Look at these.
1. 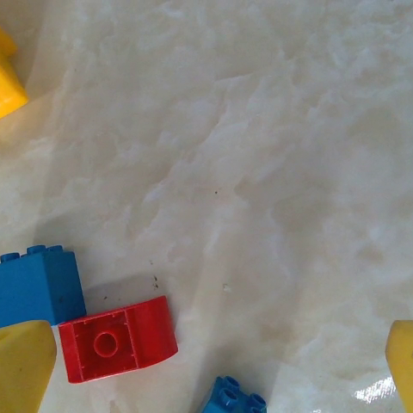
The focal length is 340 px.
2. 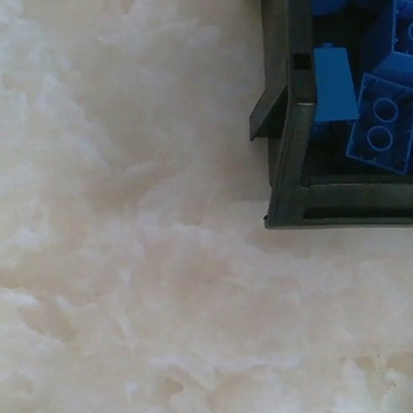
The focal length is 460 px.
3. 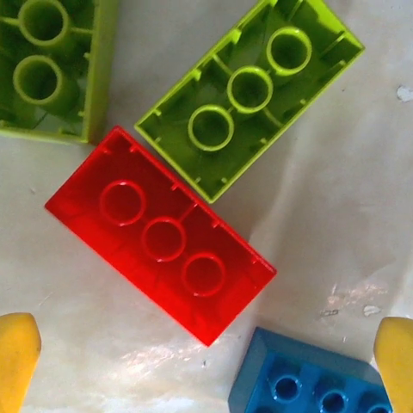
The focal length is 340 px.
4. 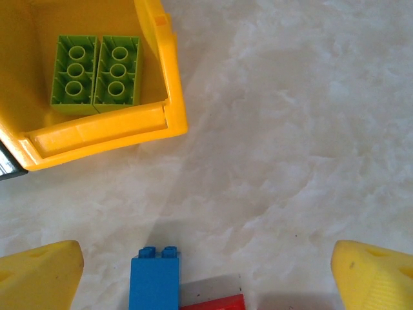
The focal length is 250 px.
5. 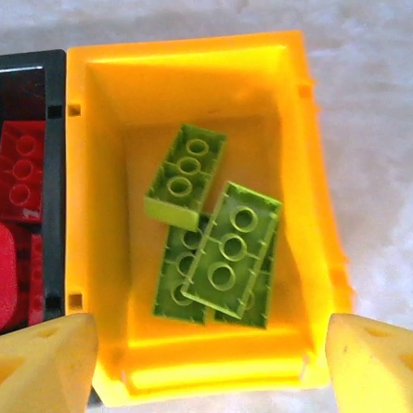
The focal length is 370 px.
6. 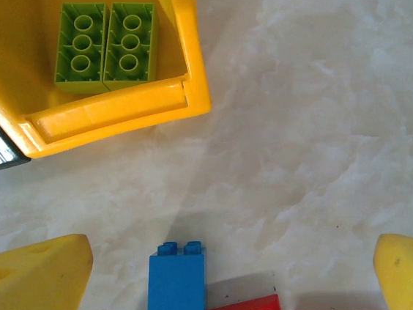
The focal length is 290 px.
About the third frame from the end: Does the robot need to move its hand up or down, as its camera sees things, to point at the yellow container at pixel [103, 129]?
up
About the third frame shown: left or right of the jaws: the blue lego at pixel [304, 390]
right
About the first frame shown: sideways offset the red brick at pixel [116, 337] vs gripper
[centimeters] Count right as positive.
-5.4
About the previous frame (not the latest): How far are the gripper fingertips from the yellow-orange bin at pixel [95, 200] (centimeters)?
10.4
